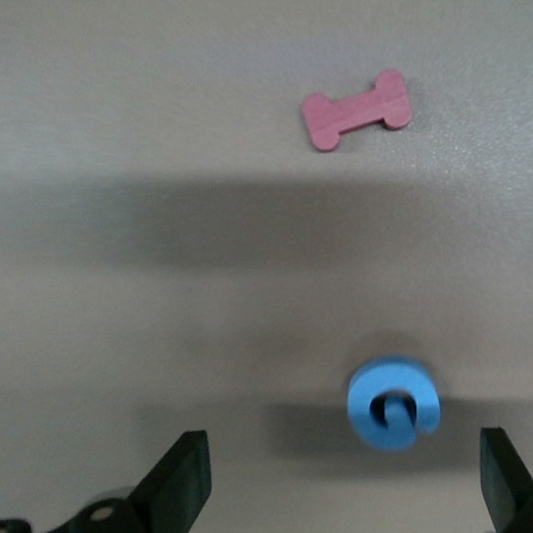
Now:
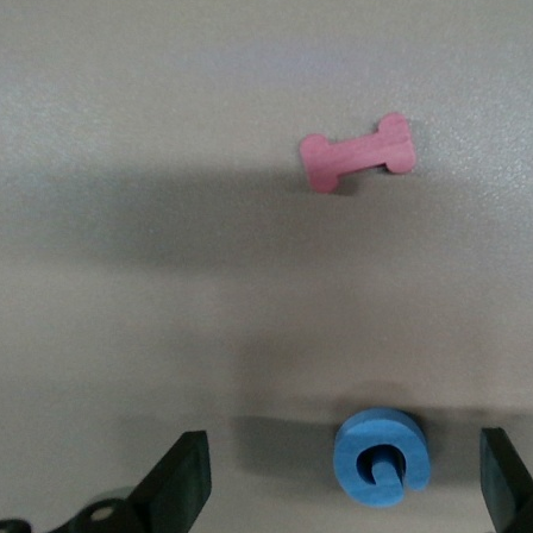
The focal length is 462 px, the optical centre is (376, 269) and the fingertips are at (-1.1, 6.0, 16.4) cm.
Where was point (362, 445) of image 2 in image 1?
[373, 391]
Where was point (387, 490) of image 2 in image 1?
[400, 433]
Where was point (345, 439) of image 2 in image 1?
[357, 386]
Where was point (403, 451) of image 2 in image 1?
[413, 393]
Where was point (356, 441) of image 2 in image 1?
[368, 388]
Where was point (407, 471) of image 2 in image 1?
[418, 413]
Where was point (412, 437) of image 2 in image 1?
[420, 378]
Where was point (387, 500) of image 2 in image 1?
[400, 441]
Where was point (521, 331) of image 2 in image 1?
[520, 275]
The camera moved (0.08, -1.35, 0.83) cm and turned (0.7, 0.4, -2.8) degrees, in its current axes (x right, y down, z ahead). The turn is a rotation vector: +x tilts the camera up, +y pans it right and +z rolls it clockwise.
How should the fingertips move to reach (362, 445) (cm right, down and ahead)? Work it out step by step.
Same point in image 1: (373, 391)
Lens distortion: small
With the camera's turn undone = (373, 391) rotated by (-0.7, -0.4, 2.8) degrees = (364, 397)
Shift in y = 397 - 445 = -48 px
Pixels from centre = 397 - 269 = 128 px
Depth = (focal length · move down - pixels from centre · move ahead) / shift = (462 · (-1.35) - 128 · 0.83) / (-48) = (-623.7 - 106.24) / (-48) = -729.94 / (-48) = 15.2 cm
Right of the camera = (x - centre x) · depth / focal length = (362 - 376) · 15.2 / 462 = -0.5 cm
Down from the camera = (y - centre y) · depth / focal length = (445 - 269) · 15.2 / 462 = 5.8 cm
From the fingertips = (right, down, depth) - fingertips = (-0.5, 5.8, 15.2) - (-1.1, 6.0, 16.4) = (0.6, -0.2, -1.2) cm
If I closed now, would that point be between the fingertips? yes
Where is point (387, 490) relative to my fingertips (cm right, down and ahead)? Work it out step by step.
Same point in image 1: (400, 433)
Lens distortion: small
With the camera's turn undone = (400, 433) rotated by (-0.7, -0.4, 2.8) degrees = (389, 440)
Shift in y = 440 - 490 = -50 px
Pixels from centre = 440 - 269 = 171 px
Depth = (focal length · move down - pixels from centre · move ahead) / shift = (462 · (-1.35) - 171 · 0.83) / (-50) = (-623.7 - 141.93) / (-50) = -765.63 / (-50) = 15.3 cm
Right of the camera = (x - centre x) · depth / focal length = (387 - 376) · 15.3 / 462 = 0.4 cm
Down from the camera = (y - centre y) · depth / focal length = (490 - 269) · 15.3 / 462 = 7.3 cm
From the fingertips = (right, down, depth) - fingertips = (0.4, 7.3, 15.3) - (-1.1, 6.0, 16.4) = (1.5, 1.3, -1.1) cm
If I closed now, would that point be between the fingertips? maybe
